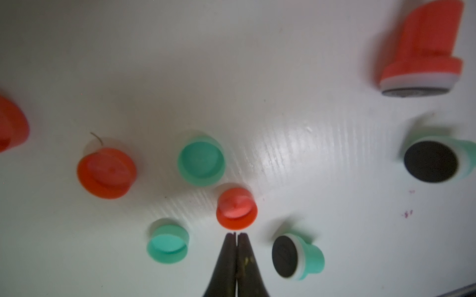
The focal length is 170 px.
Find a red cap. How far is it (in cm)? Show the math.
Location: (106, 168)
Endpoints: (92, 193), (120, 151)
Apparent size = √((120 - 92)² + (193 - 151)²) = 50 px
Actual size ≈ 2.8 cm
Distance from the camera = focal length × actual size / apparent size = 170 × 2.8 / 50 = 9.5 cm
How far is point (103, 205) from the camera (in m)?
0.103
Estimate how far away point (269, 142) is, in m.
0.098
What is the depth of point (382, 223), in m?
0.132
